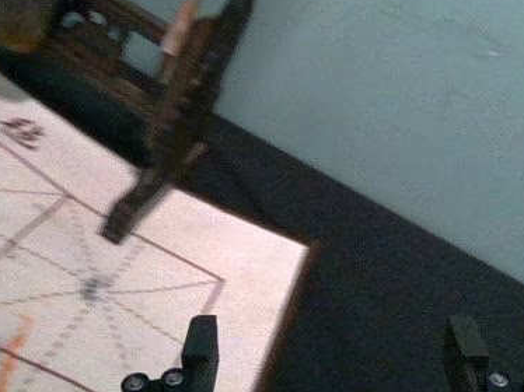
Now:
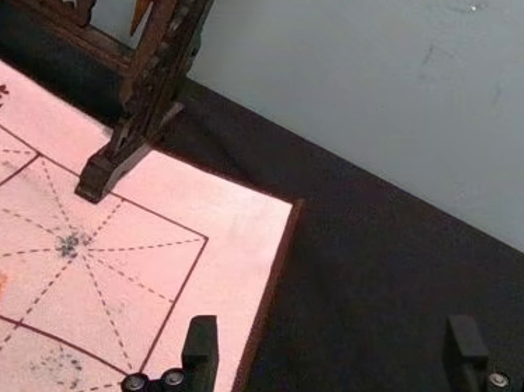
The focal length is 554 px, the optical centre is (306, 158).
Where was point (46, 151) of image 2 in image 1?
[76, 193]
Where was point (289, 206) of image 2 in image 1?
[303, 247]
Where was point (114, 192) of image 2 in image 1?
[136, 233]
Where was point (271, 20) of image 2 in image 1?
[294, 60]
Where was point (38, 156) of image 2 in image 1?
[67, 197]
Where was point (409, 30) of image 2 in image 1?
[430, 73]
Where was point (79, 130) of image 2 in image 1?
[106, 172]
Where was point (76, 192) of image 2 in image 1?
[100, 234]
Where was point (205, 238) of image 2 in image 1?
[219, 280]
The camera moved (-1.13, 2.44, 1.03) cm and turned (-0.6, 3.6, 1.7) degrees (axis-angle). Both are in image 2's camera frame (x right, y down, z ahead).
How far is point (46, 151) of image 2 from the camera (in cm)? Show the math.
Match in image 1: (76, 193)
Lens distortion: small
With the camera's turn undone = (76, 193) rotated by (0.6, -3.6, -1.7) degrees = (35, 196)
Parallax in y = 196 - 151 = 45 px
Pixels from centre = 196 - 158 = 38 px
Depth = (focal length * move down - pixels from centre * move ahead) / parallax = (554 * 2.44 - 38 * 1.03) / 45 = (1351.76 - 39.14) / 45 = 1312.62 / 45 = 29.2 cm
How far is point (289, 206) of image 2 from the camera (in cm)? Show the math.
Match in image 1: (303, 247)
Lens distortion: small
With the camera's turn undone = (303, 247) rotated by (0.6, -3.6, -1.7) degrees = (271, 242)
Parallax in y = 242 - 206 = 36 px
Pixels from centre = 242 - 158 = 84 px
Depth = (focal length * move down - pixels from centre * move ahead) / parallax = (554 * 2.44 - 84 * 1.03) / 36 = (1351.76 - 86.52) / 36 = 1265.24 / 36 = 35.1 cm
